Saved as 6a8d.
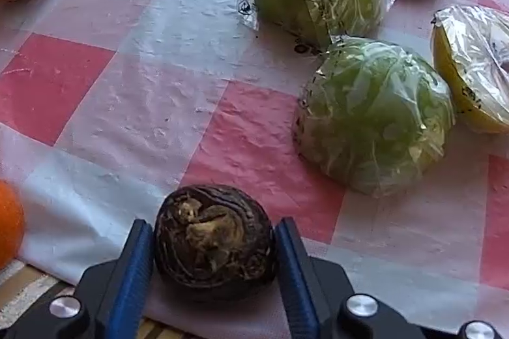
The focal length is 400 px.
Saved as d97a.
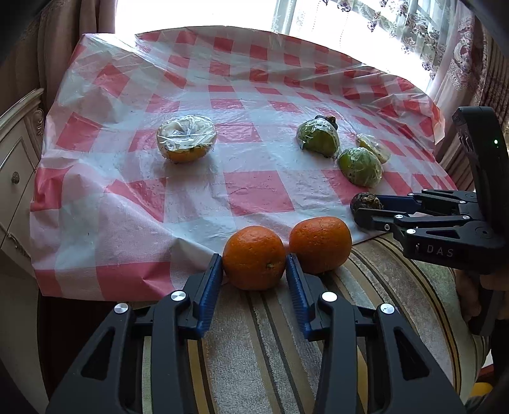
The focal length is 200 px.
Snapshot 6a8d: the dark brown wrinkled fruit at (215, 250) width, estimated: 3.5 centimeters.
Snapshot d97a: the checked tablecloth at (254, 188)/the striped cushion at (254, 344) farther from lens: The checked tablecloth.
